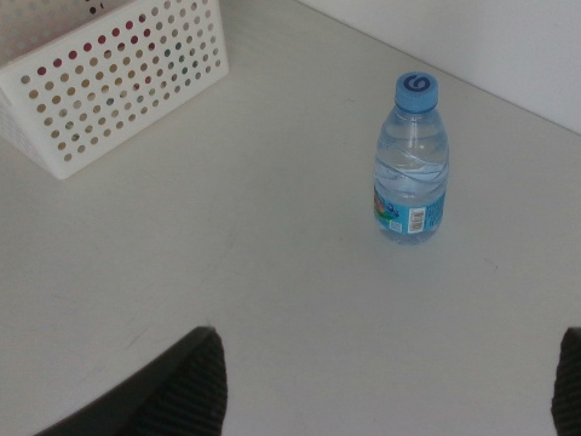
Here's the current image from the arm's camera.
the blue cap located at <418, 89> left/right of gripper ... Right
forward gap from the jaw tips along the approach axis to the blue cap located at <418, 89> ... 314 mm
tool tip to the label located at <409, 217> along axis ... 347 mm
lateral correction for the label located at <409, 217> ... Right 32 mm
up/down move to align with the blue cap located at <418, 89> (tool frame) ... Up 19 mm
